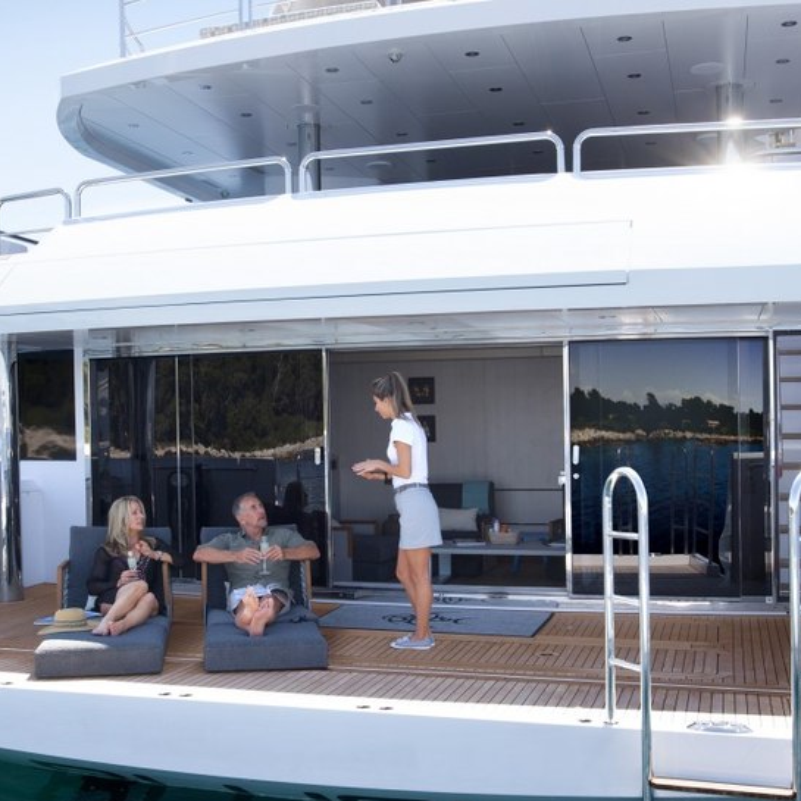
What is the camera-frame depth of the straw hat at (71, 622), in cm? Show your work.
Edge pixels: (36, 624), (98, 617)
Actual size parallel to the image plane ≈ 35.1 cm
Size in pixels = √((98 − 36)² + (624 − 617)²) = 62 px
Focal length ≈ 1130 px
Depth = focal length × actual size / size in pixels = 1130 × 35.1 / 62 = 639.7 cm
